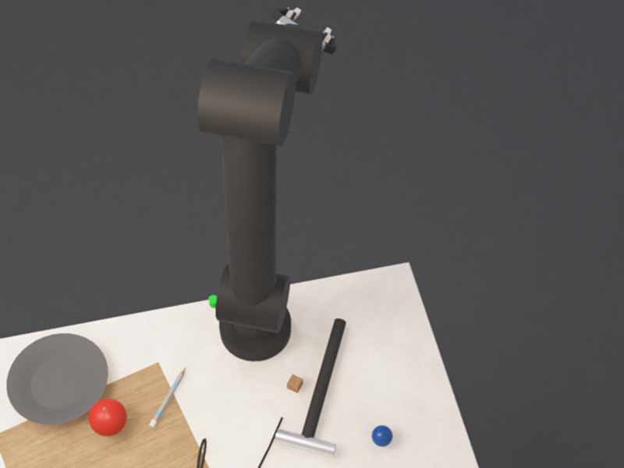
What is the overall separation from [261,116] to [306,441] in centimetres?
67.7

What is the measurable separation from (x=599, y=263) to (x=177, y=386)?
5.720 ft

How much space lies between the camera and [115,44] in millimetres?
3545

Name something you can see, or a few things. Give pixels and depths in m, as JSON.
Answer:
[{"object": "ball", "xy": [381, 435], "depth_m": 1.695}, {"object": "hammer", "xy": [317, 402], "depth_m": 1.743}]

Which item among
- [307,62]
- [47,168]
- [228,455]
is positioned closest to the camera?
[307,62]

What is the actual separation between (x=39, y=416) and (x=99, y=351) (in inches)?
6.43

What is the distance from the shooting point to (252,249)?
156.0cm

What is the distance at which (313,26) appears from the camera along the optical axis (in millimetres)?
3622

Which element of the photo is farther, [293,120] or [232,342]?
[293,120]

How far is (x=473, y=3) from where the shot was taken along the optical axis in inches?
146.09

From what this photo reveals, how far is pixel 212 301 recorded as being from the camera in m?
1.867

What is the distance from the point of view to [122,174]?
3200 mm

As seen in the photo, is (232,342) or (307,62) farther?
(232,342)

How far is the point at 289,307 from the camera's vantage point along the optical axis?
1.885 metres

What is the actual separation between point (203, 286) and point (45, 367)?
117.6 cm

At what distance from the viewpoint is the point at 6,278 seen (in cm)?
295.8

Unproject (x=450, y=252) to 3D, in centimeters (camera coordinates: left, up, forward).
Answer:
(-45.3, -6.0, 304.6)

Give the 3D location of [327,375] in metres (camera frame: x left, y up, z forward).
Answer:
(-0.029, -0.270, 1.775)
